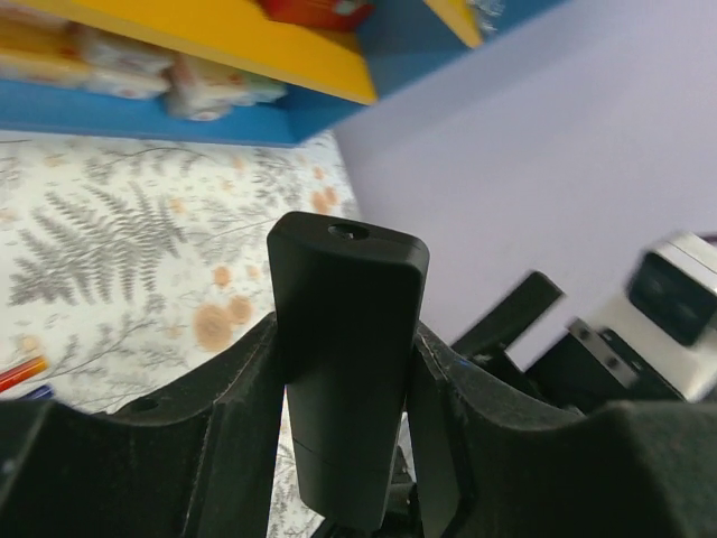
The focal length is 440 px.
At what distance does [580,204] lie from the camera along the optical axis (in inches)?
24.52

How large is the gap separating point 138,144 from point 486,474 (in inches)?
16.77

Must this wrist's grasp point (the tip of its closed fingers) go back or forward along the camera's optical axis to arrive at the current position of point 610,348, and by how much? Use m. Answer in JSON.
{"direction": "forward", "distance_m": 0.080}

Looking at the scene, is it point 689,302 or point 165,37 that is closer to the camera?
point 689,302

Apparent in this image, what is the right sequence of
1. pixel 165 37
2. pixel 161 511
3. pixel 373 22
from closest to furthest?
pixel 161 511, pixel 165 37, pixel 373 22

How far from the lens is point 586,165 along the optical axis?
2.006 feet

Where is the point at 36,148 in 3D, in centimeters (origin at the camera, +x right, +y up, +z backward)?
(-23.2, 9.2, -32.2)

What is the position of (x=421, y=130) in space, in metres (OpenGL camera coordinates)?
(0.117, 0.231, -0.710)

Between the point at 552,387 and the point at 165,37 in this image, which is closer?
the point at 552,387

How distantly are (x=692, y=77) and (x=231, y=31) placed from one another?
56.3 centimetres

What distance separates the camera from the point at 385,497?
0.550 ft

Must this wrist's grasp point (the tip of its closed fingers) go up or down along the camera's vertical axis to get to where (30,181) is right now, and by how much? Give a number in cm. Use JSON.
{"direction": "up", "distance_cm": 8.4}

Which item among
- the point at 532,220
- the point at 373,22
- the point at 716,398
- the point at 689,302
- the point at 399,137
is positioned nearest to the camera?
the point at 689,302

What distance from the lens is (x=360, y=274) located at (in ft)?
0.335

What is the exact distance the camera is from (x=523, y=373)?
252mm

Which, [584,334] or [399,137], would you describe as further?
[399,137]

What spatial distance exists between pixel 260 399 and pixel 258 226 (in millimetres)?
423

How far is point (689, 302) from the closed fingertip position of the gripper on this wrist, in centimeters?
16.5

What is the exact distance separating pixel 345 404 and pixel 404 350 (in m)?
0.031

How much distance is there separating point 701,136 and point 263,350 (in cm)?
66.5

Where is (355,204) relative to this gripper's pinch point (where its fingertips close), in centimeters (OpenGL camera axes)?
(1.1, 13.2, -58.2)

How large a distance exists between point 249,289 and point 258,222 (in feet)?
0.288

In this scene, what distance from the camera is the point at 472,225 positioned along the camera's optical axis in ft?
2.298

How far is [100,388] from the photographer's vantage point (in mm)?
315

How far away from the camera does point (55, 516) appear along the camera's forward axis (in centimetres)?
3.8

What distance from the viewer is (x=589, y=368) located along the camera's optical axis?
0.771 ft

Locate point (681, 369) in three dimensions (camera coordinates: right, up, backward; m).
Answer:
(0.162, -0.047, -0.211)
